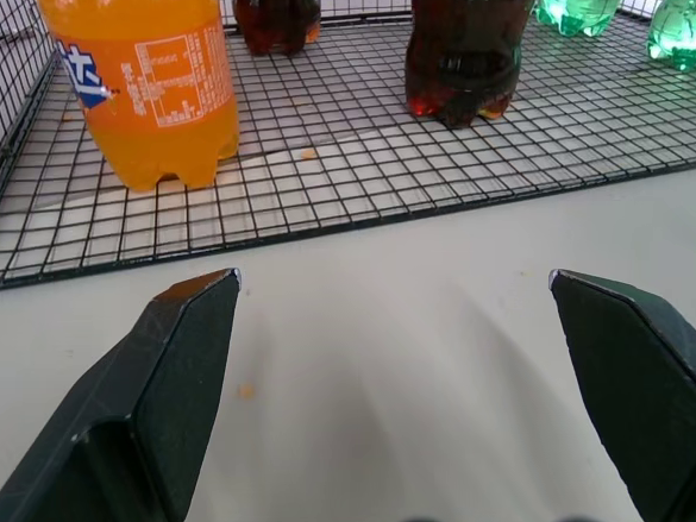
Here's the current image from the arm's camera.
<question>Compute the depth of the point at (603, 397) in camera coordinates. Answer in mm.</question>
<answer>Roughly 83 mm.</answer>
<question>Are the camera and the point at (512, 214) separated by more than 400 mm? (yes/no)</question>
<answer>No.</answer>
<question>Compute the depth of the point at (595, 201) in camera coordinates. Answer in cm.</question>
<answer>Roughly 22.0 cm.</answer>
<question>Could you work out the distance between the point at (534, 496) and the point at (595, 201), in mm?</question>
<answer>Roughly 151 mm.</answer>
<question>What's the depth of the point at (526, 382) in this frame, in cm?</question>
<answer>Roughly 14.5 cm.</answer>
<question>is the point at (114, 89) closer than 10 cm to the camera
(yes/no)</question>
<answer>No.</answer>
